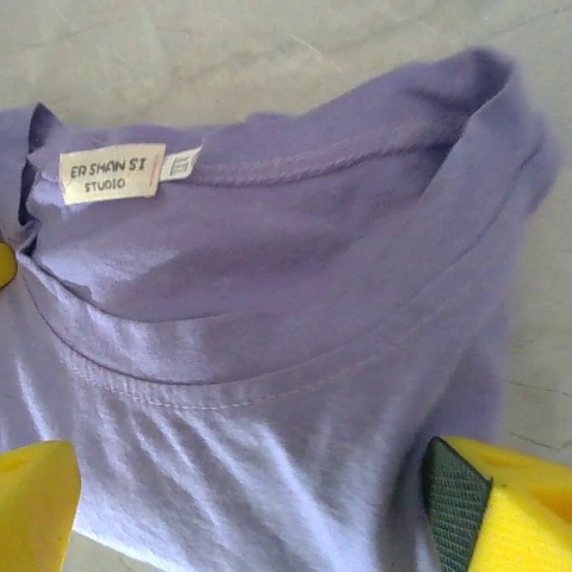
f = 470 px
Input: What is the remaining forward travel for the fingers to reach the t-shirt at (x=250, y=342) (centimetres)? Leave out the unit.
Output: 3.5
